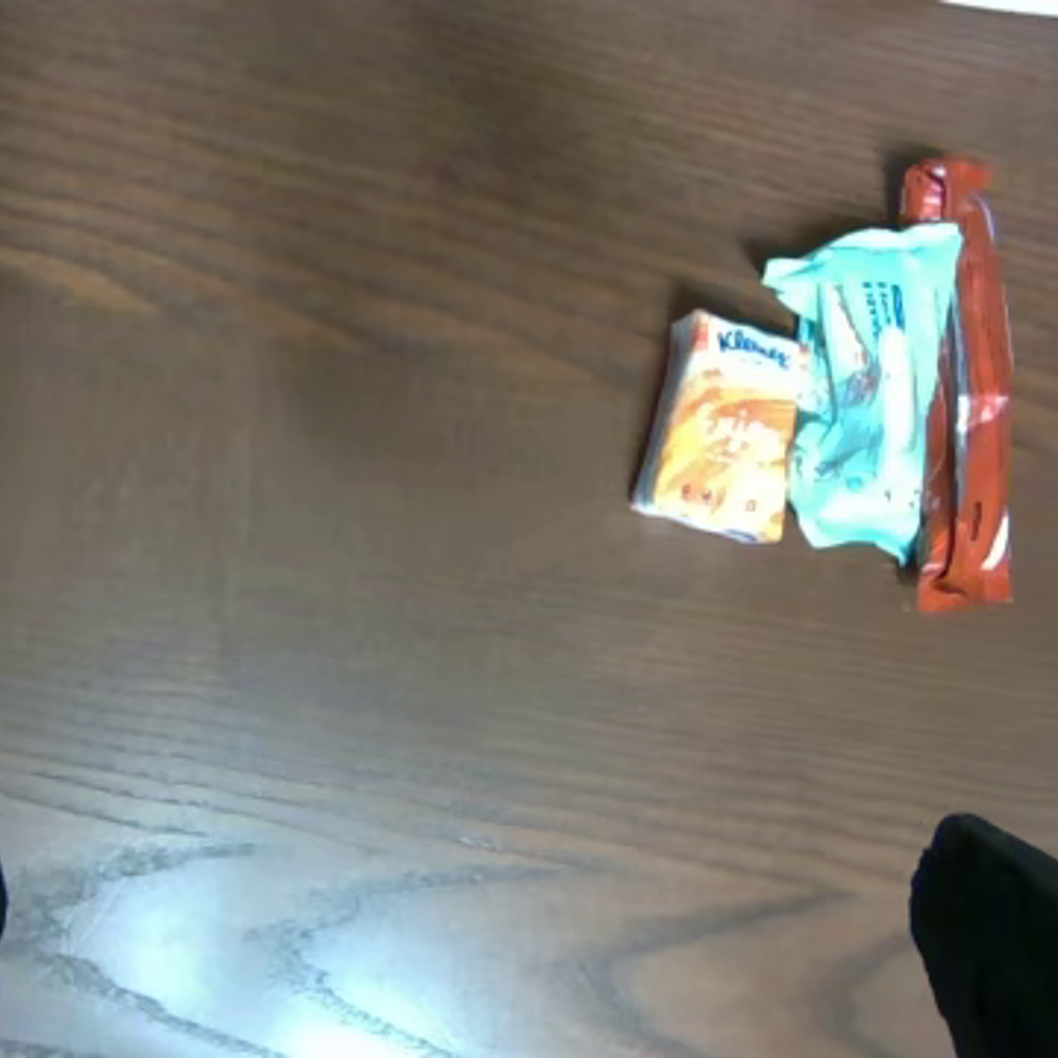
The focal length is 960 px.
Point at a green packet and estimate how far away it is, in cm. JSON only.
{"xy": [865, 292], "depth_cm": 33.5}
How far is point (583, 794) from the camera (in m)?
0.353
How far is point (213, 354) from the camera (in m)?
0.343
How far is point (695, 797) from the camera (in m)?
0.358
